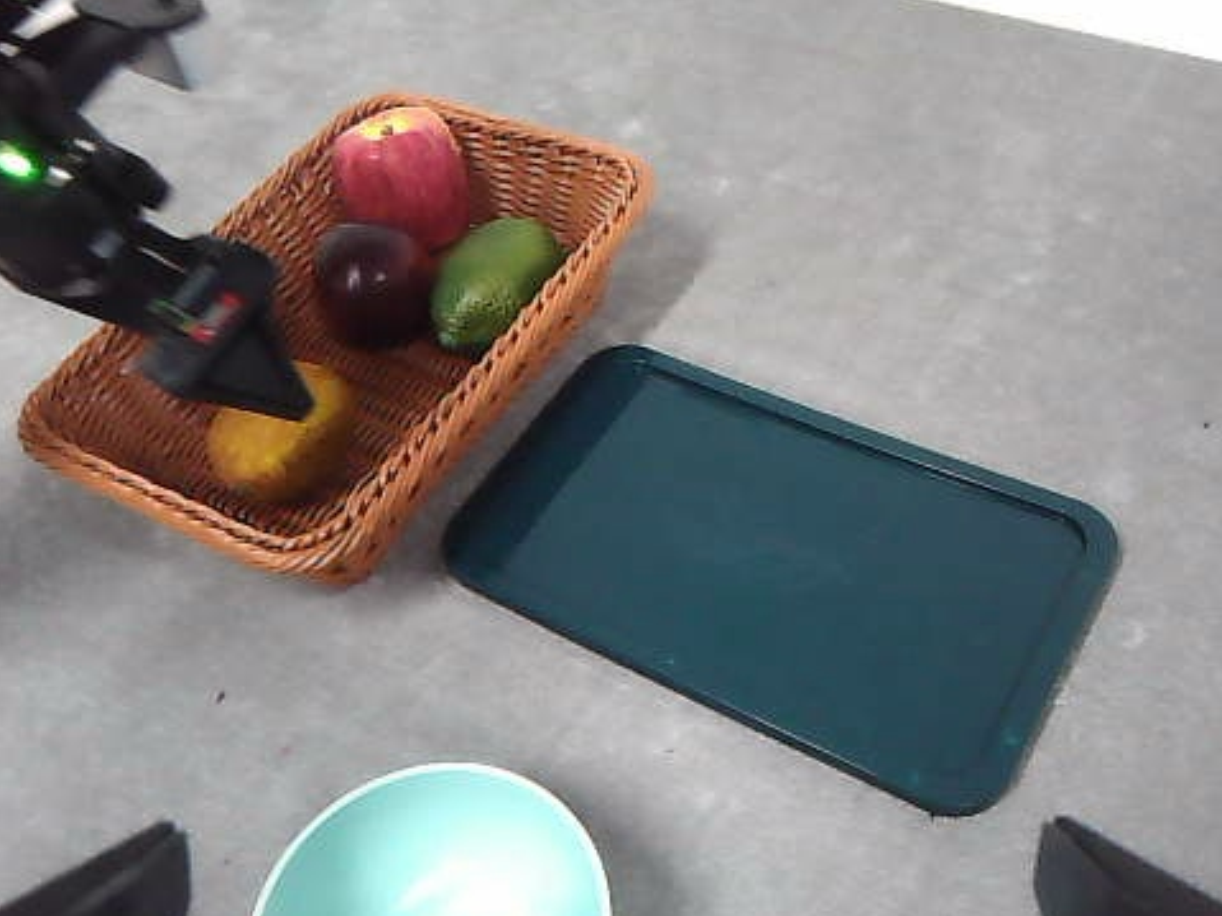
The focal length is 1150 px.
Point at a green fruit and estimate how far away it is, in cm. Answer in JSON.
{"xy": [496, 276], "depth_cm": 55.0}
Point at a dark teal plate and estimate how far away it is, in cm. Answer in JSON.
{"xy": [784, 567], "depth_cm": 50.5}
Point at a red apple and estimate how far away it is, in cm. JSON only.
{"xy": [406, 164], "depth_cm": 57.9}
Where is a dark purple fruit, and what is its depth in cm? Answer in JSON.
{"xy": [368, 279], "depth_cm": 55.7}
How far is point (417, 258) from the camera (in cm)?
56.5
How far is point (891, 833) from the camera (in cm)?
43.6
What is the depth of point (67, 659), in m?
0.520
